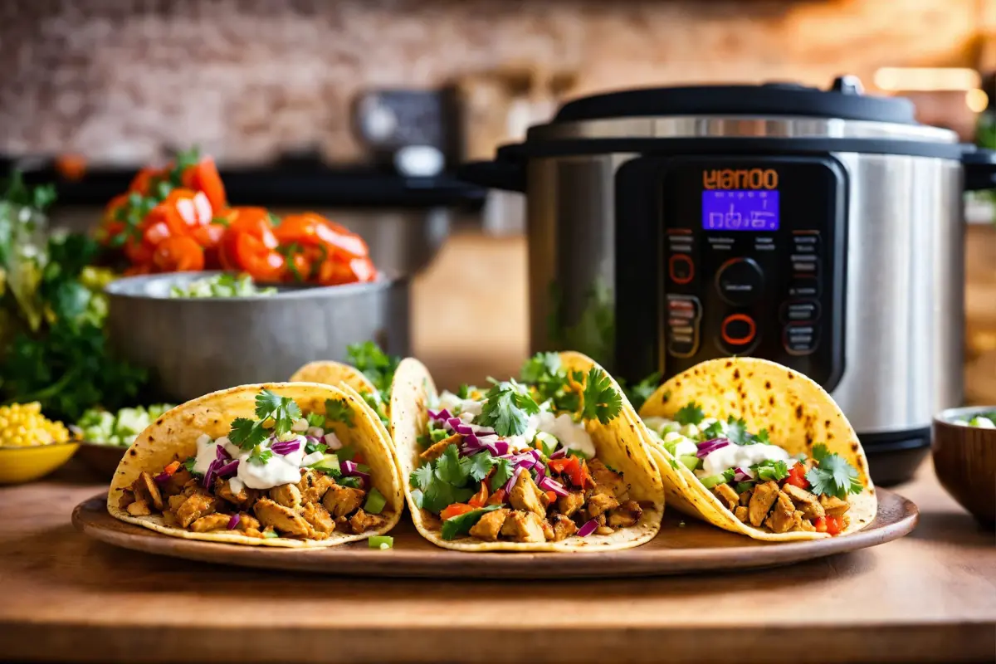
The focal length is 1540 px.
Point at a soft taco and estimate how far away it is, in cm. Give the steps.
Pixel: (263, 470)
Edge pixels: (115, 474), (394, 466)
Apparent span = √((394 - 115)² + (474 - 466)²) = 279 px
Physical span ≈ 15.0 cm
Depth = focal length · physical span / apparent span = 1540 · 15.0 / 279 = 82.8 cm
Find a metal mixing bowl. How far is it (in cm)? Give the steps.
Pixel: (247, 329)
Edge pixels: (109, 338), (405, 319)
Apparent span = √((405 - 109)² + (338 - 319)²) = 297 px
Physical span ≈ 19.3 cm
Depth = focal length · physical span / apparent span = 1540 · 19.3 / 297 = 100.1 cm
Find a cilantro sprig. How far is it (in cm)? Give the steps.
Pixel: (265, 415)
Edge pixels: (233, 442), (293, 400)
Apparent span = √((293 - 233)² + (442 - 400)²) = 73 px
Physical span ≈ 3.9 cm
Depth = focal length · physical span / apparent span = 1540 · 3.9 / 73 = 82.3 cm
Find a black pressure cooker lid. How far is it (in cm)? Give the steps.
Pixel: (744, 104)
Edge pixels: (562, 106), (911, 104)
Apparent span = √((911 - 562)² + (106 - 104)²) = 349 px
Physical span ≈ 21.5 cm
Depth = focal length · physical span / apparent span = 1540 · 21.5 / 349 = 94.9 cm
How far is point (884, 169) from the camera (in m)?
0.95
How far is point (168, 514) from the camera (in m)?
0.82
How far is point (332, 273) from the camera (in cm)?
109.4
